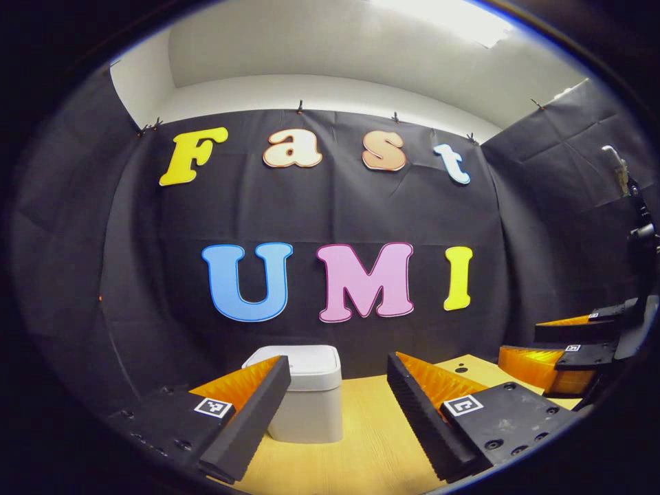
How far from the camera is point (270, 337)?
0.728 metres

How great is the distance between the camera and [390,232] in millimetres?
801

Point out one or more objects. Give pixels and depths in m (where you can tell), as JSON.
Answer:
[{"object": "white garbage bin", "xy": [304, 396], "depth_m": 0.333}, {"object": "wooden desktop", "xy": [367, 439]}]

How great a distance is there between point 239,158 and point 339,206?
0.482m

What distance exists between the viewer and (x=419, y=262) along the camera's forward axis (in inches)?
31.27

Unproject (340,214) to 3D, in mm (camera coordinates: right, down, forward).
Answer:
(38, -139, 794)

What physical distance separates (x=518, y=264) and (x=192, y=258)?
4.737ft

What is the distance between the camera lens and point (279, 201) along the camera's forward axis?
782 mm

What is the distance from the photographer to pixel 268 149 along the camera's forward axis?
2.651ft

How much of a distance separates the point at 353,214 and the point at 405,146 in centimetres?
47.3

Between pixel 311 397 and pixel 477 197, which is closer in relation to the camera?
pixel 311 397

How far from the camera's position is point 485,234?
0.842 meters

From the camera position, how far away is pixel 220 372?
693mm

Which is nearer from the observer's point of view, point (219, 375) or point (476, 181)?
point (219, 375)

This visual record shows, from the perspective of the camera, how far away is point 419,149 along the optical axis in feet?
2.875

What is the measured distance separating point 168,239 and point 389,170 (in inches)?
37.98

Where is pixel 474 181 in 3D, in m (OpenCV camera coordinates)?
(0.715, -0.380, 0.878)

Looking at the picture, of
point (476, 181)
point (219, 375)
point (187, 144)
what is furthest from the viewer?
point (476, 181)
